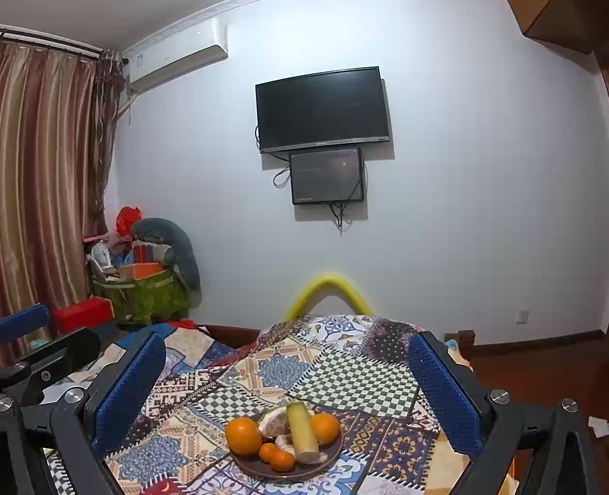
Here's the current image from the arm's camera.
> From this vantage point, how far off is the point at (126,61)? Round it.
about 175 centimetres
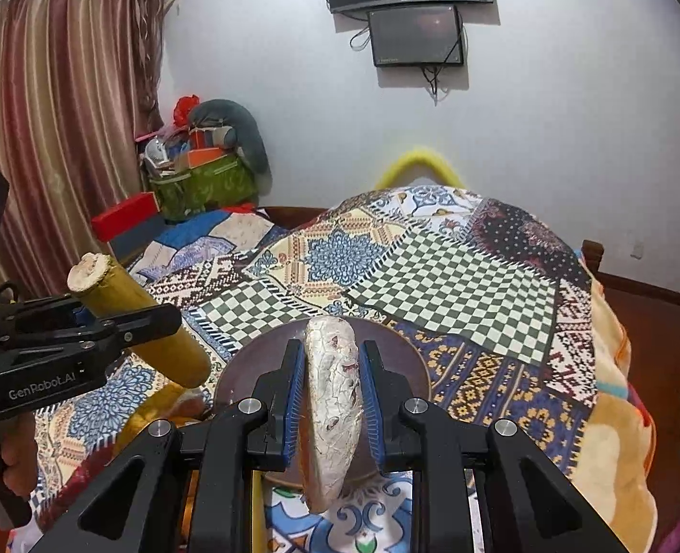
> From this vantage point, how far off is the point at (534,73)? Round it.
about 81 centimetres
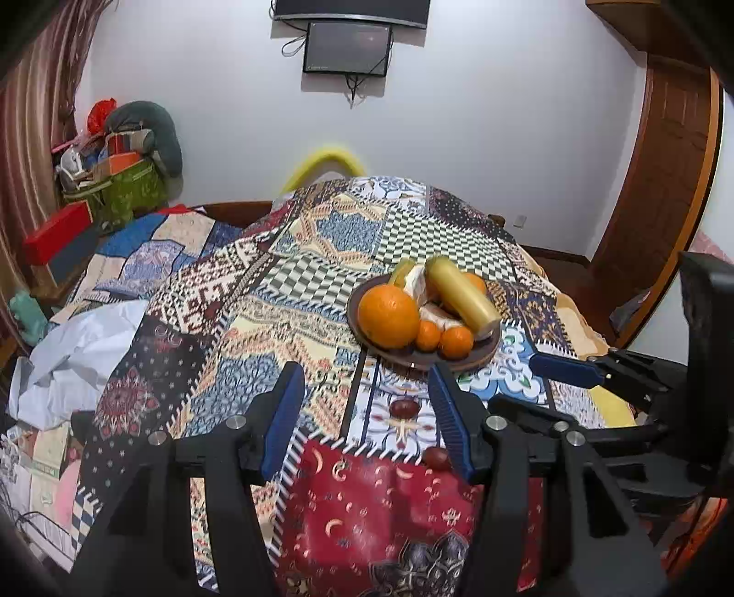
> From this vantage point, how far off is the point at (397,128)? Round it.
about 126 centimetres
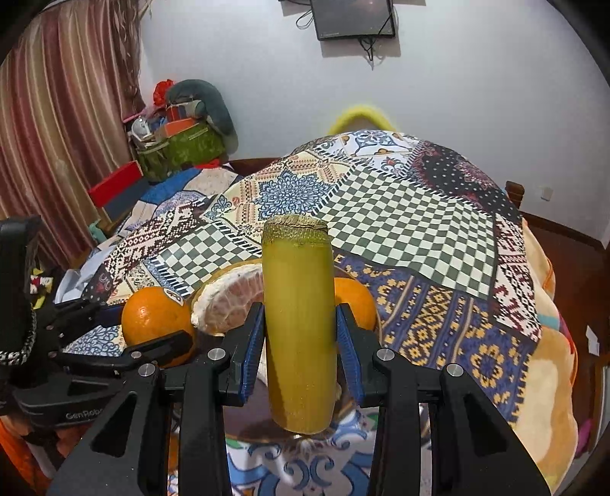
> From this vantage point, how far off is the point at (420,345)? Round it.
about 16 centimetres
